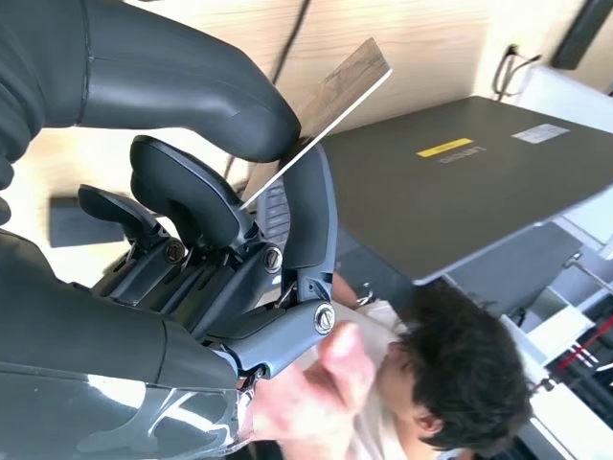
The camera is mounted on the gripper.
(1) i need the depth for the spot at (x=349, y=141)
(Unit: inches) Reply in plain English.
Solution: 19.7 inches from the camera.
(2) Distance from camera: which is greater, the spot at (x=488, y=226) or the spot at (x=273, y=202)? Reply in plain English.
Solution: The spot at (x=273, y=202) is deeper.
(3) What's the depth of the spot at (x=525, y=211) in this frame (inches)? Reply in plain English.
Solution: Close to 13.9 inches.
(4) Can you tell how far the spot at (x=534, y=20) is from the camera (inches)? Reply in plain English.
Solution: Close to 23.3 inches.
(5) How far into the scene is the spot at (x=360, y=188), counting from the camera (inches)? Reply in plain English.
Solution: It's roughly 15.8 inches from the lens.
